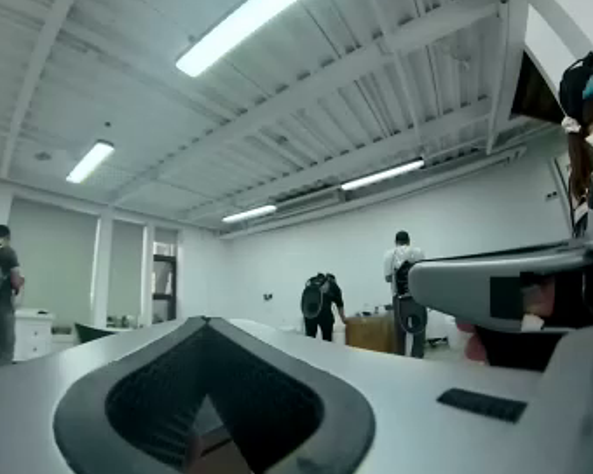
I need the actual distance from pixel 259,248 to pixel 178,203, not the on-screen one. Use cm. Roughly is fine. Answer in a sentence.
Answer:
In the real scene, pixel 259,248 and pixel 178,203 are separated by 206 centimeters, point to point.
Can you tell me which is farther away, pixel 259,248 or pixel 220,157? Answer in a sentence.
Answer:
Comparing how far pixel 259,248 and pixel 220,157 are from the camera, the farther is pixel 259,248.
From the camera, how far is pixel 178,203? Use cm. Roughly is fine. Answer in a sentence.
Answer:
The z-distance from the camera to pixel 178,203 is 463 centimeters.
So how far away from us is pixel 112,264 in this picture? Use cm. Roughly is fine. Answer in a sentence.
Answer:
Pixel 112,264 sits 392 centimeters from the camera.
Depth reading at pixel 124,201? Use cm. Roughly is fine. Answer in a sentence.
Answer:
Pixel 124,201 has a depth from the camera of 395 centimeters.
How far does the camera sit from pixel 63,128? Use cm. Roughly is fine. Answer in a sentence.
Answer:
The distance between the lens and pixel 63,128 is 187 centimeters.
